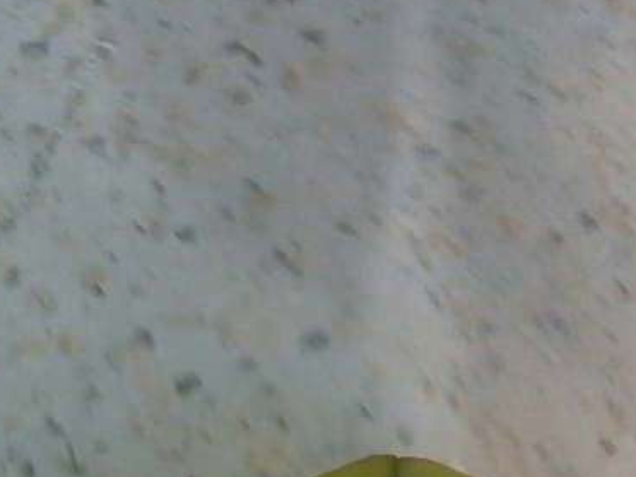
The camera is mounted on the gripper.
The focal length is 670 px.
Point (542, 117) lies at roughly 4 in from the camera.
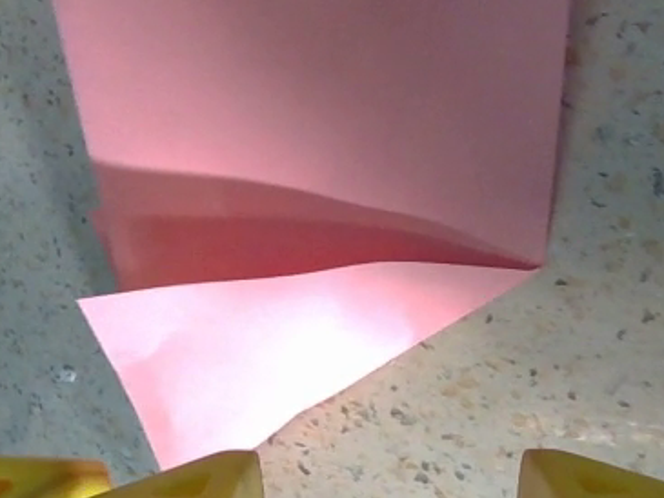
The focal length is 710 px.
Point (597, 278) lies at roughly 5 in from the camera.
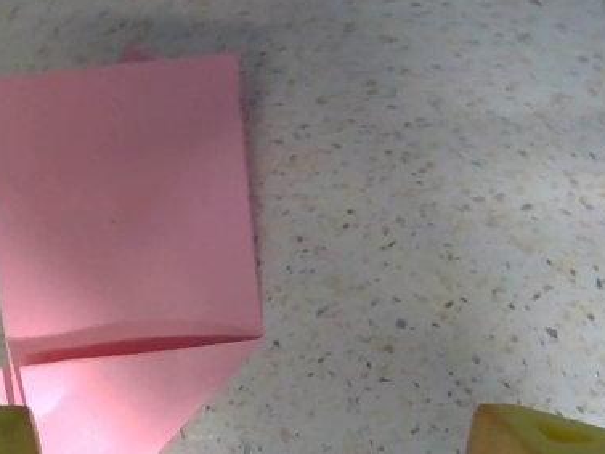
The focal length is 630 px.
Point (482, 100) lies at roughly 9 in from the camera.
